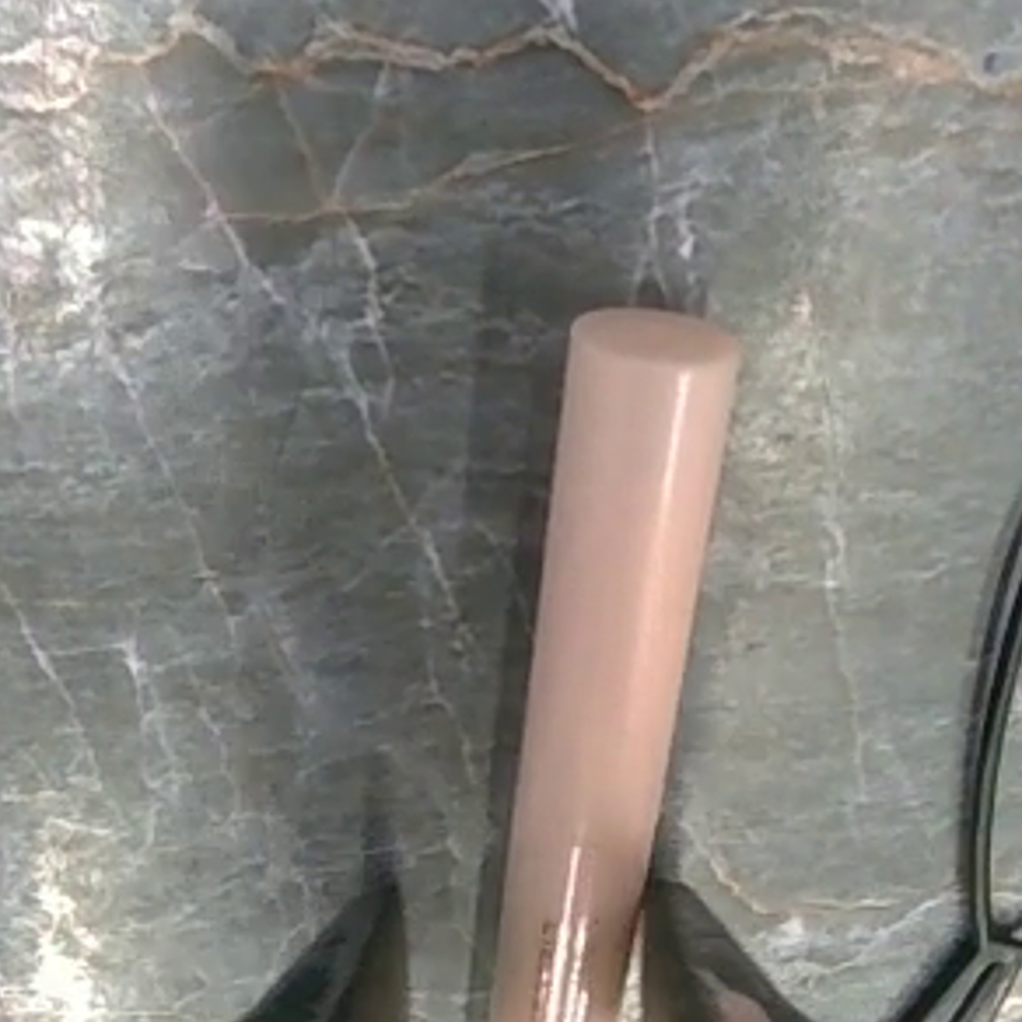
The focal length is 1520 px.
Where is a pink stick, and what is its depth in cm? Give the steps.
Position in the image: (607, 694)
Endpoints: (504, 853), (647, 870)
Size in the image = √((647 - 504)² + (870 - 853)²) = 144 px
Actual size ≈ 1.3 cm
Distance = focal length × actual size / size in the image = 1520 × 1.3 / 144 = 13.7 cm
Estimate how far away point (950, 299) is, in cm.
11.9
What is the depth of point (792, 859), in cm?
15.0
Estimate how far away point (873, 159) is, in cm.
11.2
